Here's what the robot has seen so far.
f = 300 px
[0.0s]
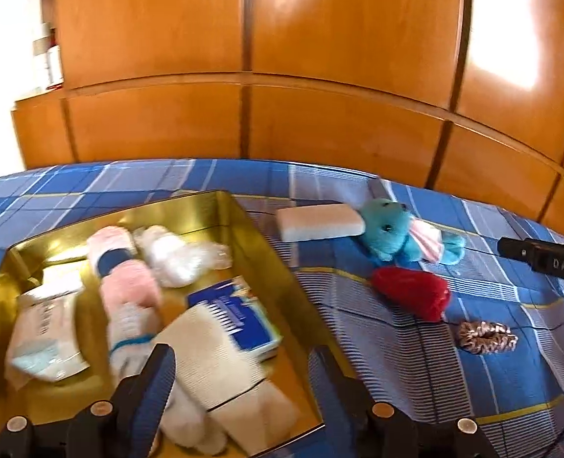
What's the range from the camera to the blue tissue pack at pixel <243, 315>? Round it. 9 inches.
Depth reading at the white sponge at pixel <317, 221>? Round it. 14 inches or so.
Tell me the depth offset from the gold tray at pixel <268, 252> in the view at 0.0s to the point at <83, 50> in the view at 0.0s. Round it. It's 6 inches deeper.
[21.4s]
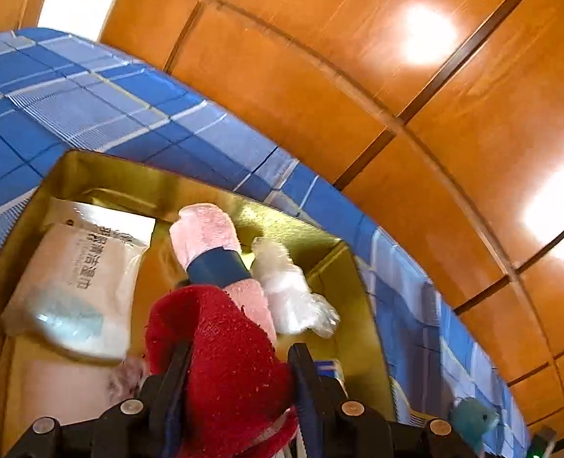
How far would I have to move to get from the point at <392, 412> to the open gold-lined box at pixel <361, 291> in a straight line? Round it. 4 inches or so.
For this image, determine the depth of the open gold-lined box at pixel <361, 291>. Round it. Roughly 11 inches from the viewpoint.
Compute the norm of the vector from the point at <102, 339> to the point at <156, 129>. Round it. It's about 11 inches.
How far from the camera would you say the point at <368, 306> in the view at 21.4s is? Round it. Maybe 10 inches.
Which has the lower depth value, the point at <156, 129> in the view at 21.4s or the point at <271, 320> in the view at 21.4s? The point at <271, 320> in the view at 21.4s is the nearer one.
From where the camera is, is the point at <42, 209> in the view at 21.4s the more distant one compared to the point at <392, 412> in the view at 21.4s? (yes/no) no
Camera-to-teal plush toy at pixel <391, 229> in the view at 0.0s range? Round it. Looks like 13 inches.
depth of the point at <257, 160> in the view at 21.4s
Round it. It's 16 inches away.
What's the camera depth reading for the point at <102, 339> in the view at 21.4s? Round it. Around 5 inches.
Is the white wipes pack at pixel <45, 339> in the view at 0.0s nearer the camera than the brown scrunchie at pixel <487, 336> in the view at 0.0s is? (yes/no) yes
